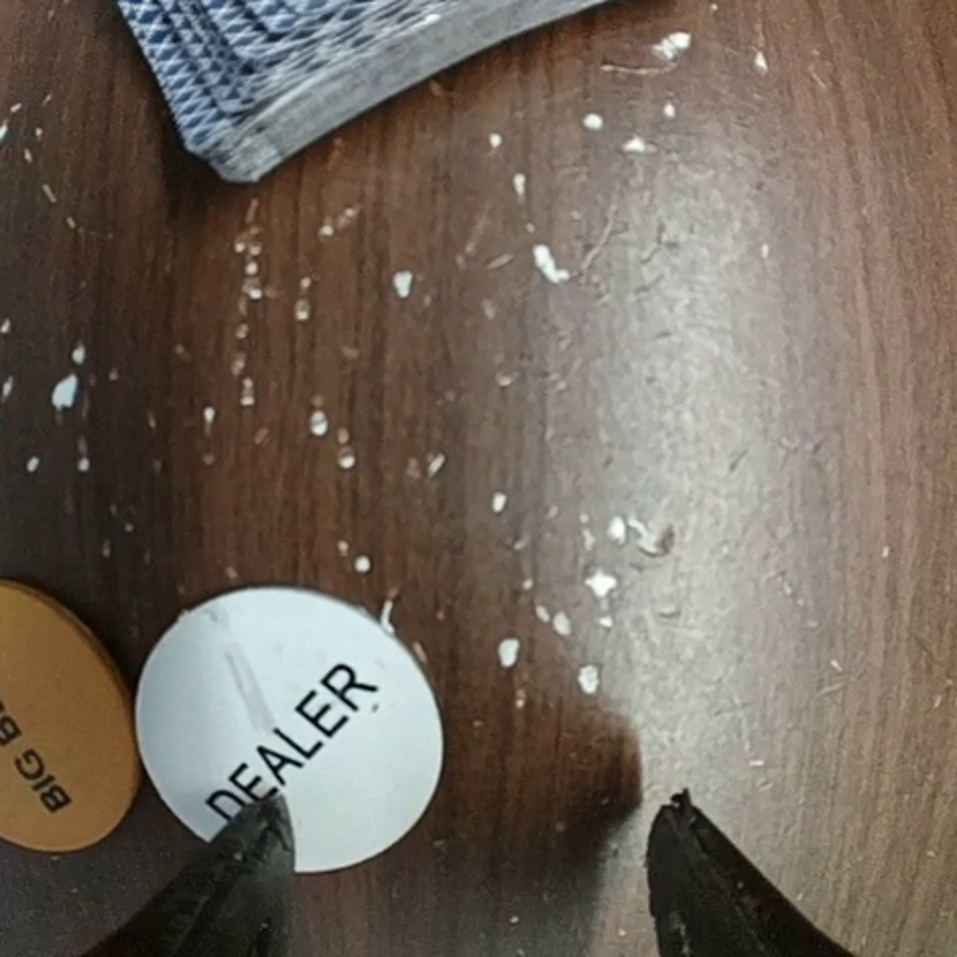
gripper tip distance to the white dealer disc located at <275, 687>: 4 centimetres
